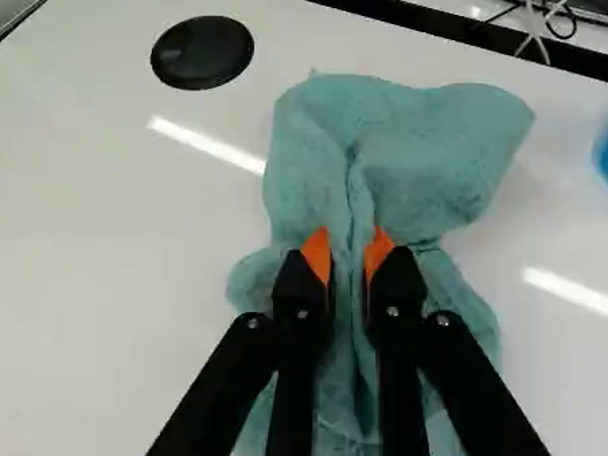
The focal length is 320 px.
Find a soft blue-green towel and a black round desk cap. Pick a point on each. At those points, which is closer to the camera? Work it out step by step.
Soft blue-green towel: pixel (381, 125), depth ≈ 17.9 cm
Black round desk cap: pixel (205, 50), depth ≈ 28.4 cm
Compare the depths: 17.9 < 28.4
Closer: soft blue-green towel
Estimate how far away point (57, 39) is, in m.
0.29
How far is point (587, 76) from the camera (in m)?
0.29
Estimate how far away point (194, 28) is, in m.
0.29
